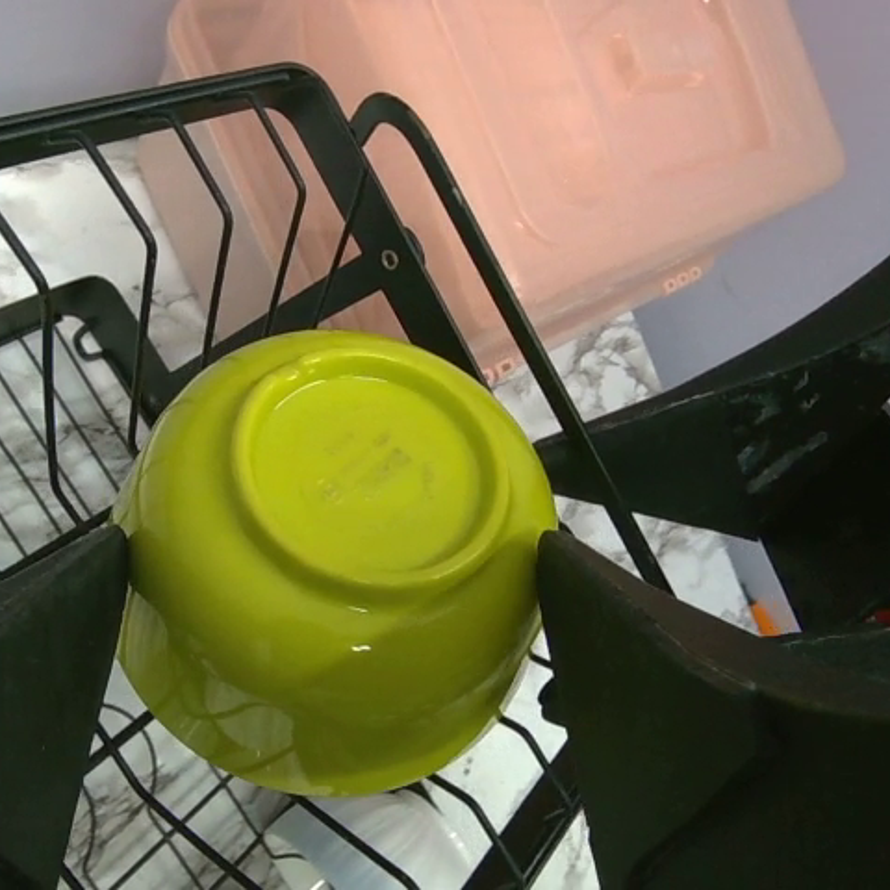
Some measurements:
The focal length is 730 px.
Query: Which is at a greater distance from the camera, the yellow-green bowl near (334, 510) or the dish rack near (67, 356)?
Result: The dish rack is more distant.
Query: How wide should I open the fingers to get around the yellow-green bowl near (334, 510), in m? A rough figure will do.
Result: That'd be about 0.09 m.
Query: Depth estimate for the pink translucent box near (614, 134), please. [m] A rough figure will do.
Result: Roughly 0.34 m.
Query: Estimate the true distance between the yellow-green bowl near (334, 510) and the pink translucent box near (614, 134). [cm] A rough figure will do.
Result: Around 28 cm.
